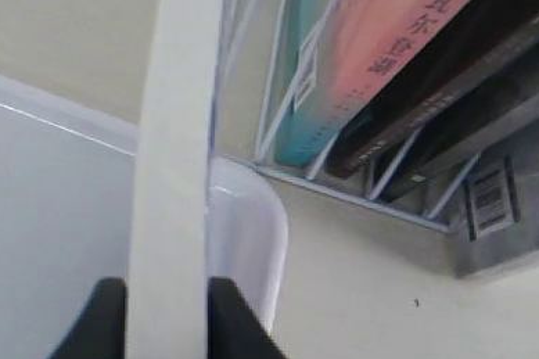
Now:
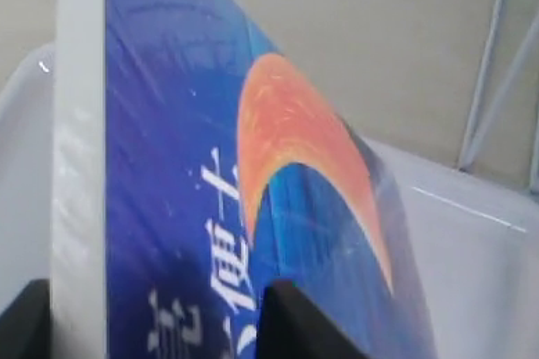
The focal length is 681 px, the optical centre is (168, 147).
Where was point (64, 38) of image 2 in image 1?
moved
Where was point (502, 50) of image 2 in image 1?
[238, 36]
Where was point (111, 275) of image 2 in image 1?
moved
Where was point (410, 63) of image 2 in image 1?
hidden
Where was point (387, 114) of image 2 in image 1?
[136, 93]
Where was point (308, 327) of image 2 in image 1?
on the gripper
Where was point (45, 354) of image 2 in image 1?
on the gripper
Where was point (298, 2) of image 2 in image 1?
out of view
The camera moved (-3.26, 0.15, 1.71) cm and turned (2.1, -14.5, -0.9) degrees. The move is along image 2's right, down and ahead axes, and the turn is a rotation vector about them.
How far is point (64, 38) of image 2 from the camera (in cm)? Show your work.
In image 1: it moved, so can't triangulate
Estimated depth ≈ 11.8 cm
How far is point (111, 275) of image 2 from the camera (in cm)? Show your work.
In image 1: it moved, so can't triangulate
Estimated depth ≈ 10.0 cm
